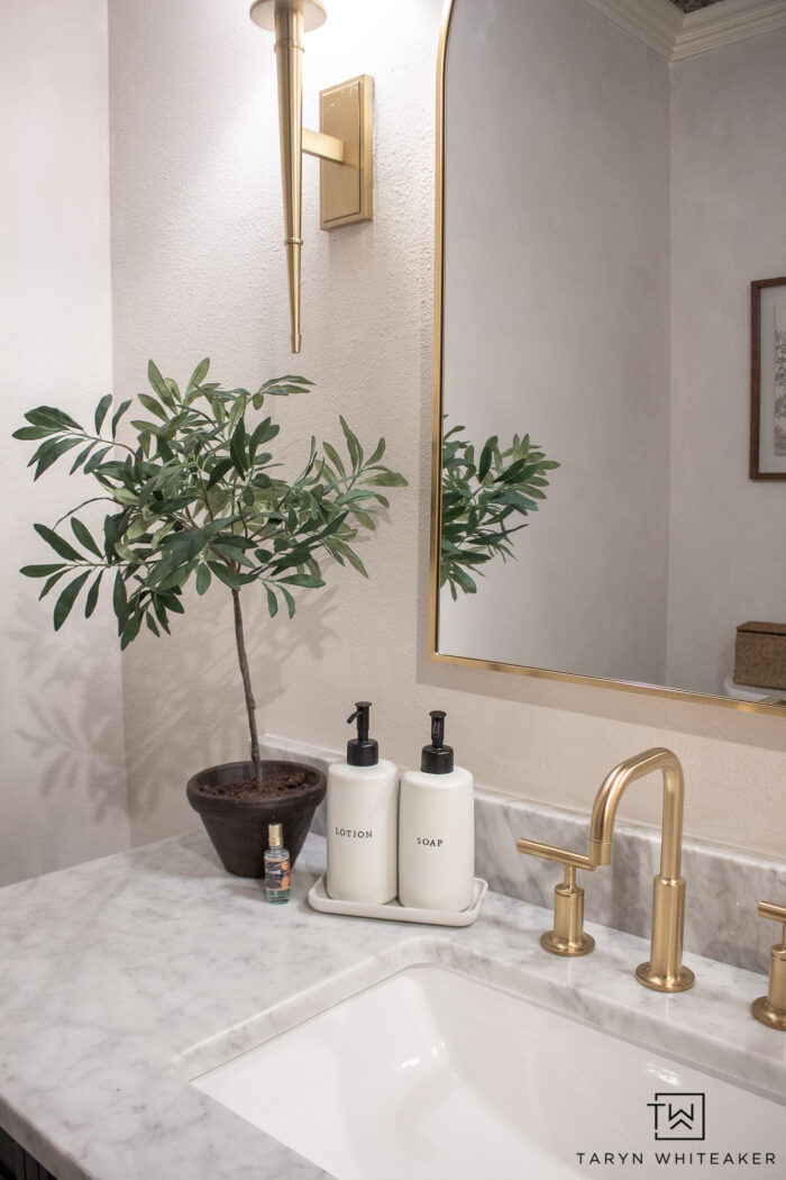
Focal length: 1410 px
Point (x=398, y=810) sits 4.7 feet from the camera.
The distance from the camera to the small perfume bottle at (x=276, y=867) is 4.7 feet.
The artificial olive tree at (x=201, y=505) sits 5.0 feet from the camera.
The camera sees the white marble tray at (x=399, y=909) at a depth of 4.6 feet.
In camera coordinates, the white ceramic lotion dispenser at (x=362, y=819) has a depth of 4.6 feet.
